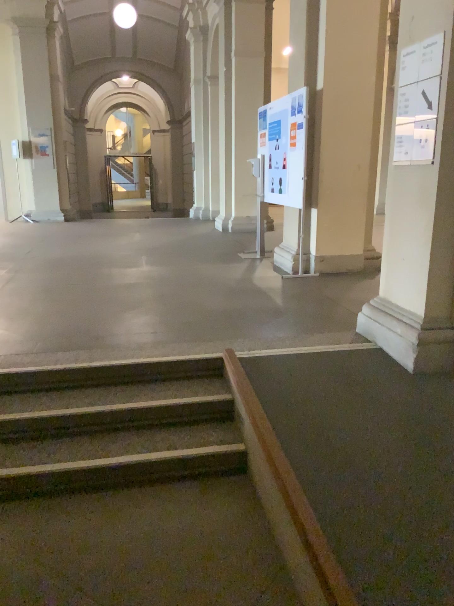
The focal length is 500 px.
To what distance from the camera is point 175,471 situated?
2.55 meters

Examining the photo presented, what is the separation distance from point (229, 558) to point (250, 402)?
736 mm

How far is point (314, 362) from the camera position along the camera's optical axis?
3.06 m

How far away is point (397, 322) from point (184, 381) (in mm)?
1378

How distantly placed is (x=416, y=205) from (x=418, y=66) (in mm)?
772

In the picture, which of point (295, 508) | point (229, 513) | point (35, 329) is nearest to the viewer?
point (295, 508)

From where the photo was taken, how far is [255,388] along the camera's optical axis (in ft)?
8.96

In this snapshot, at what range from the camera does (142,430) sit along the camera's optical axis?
2740 mm

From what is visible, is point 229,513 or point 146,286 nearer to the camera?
point 229,513

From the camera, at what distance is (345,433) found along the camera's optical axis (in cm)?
235

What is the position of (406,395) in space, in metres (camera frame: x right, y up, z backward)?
(0.97, -0.53, -2.69)

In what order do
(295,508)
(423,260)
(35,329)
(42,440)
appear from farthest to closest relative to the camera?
(35,329)
(423,260)
(42,440)
(295,508)

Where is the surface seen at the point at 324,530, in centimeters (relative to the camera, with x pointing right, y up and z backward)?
(35, -84, -180)

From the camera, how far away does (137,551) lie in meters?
2.05

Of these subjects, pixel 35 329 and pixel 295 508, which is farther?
pixel 35 329

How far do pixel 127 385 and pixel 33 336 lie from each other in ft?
3.26

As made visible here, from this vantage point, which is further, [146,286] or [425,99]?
[146,286]

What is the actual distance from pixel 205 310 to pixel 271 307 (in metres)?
0.55

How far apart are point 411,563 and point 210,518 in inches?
35.8

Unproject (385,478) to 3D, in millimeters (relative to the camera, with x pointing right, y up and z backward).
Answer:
(653, -744, -2055)

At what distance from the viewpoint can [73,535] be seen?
7.03ft

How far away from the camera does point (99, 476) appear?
2463 millimetres

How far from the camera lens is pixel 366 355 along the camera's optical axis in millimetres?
3176
